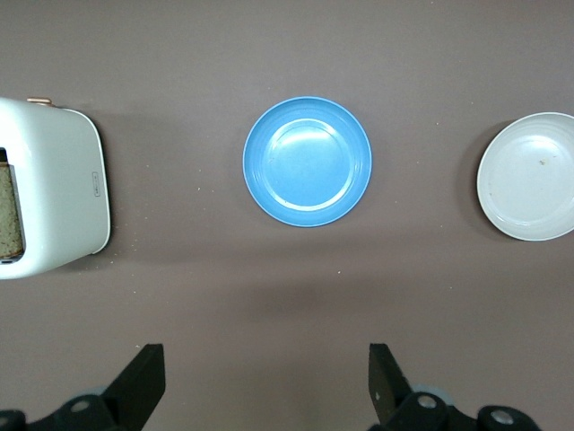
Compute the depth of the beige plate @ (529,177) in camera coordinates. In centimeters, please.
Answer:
approx. 54.2 cm
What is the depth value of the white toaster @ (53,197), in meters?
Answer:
approx. 0.436 m
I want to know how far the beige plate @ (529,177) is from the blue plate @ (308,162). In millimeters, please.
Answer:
approx. 349 mm
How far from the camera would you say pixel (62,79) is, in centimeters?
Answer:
approx. 54.5 cm
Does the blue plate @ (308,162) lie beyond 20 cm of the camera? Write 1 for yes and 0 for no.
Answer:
1
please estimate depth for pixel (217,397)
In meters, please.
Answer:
approx. 0.628 m
